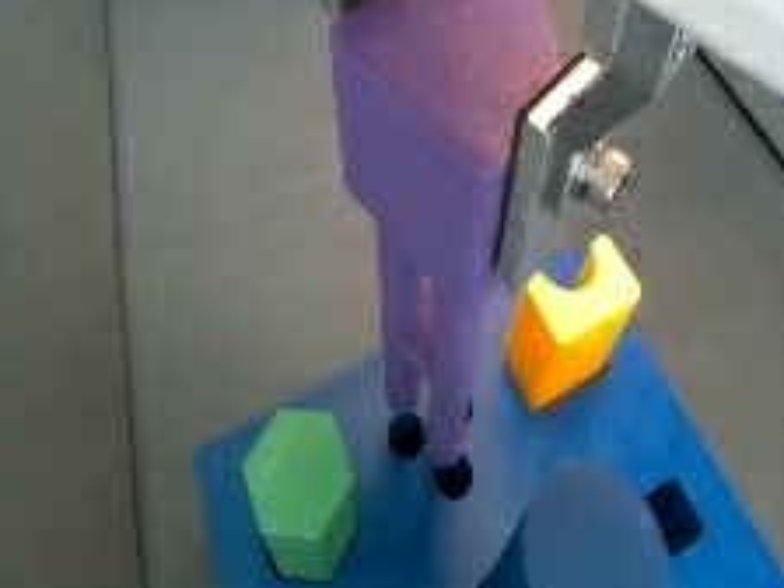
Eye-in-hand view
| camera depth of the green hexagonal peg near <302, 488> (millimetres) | 203 |
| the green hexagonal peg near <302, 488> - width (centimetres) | 3.6 |
